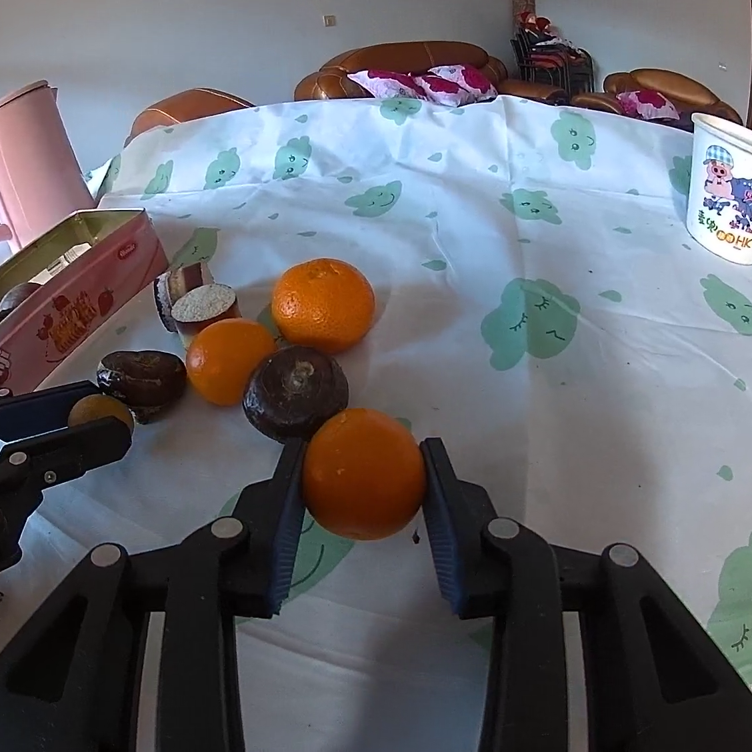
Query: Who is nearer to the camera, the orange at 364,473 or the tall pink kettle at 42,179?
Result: orange
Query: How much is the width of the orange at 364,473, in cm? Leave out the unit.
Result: 3.2
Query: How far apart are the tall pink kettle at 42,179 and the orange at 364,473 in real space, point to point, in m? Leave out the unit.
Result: 0.531
